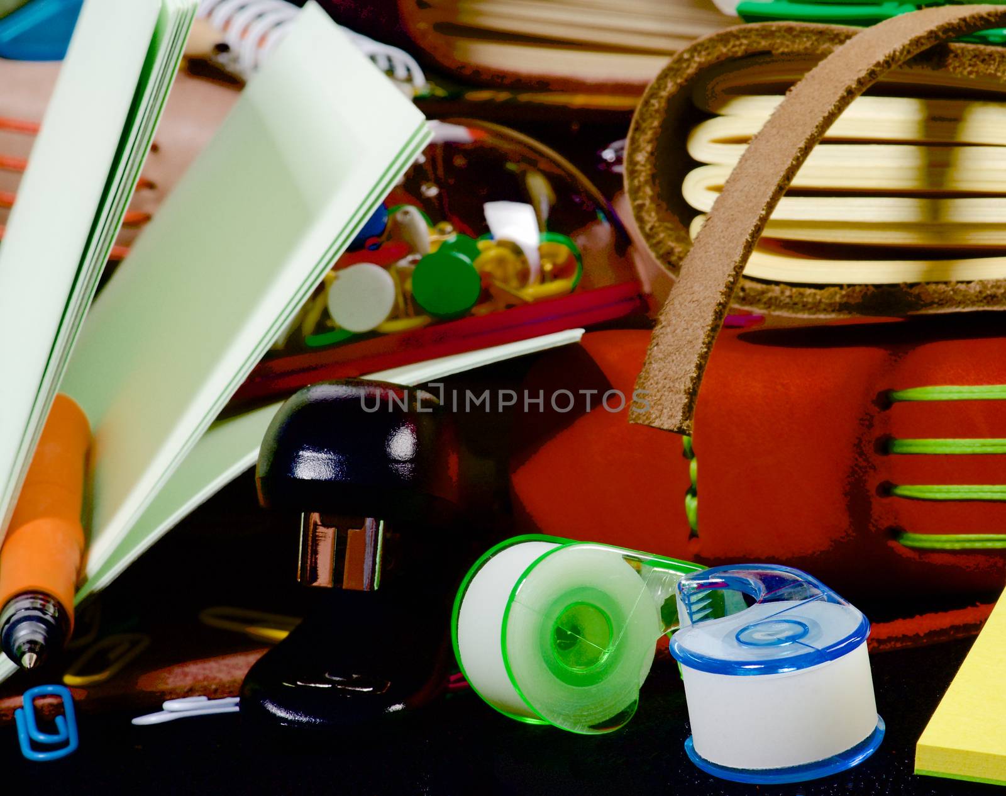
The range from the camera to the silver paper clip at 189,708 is 8 inches.
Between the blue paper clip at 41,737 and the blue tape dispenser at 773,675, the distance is 5 inches.
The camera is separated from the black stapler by 8 inches.
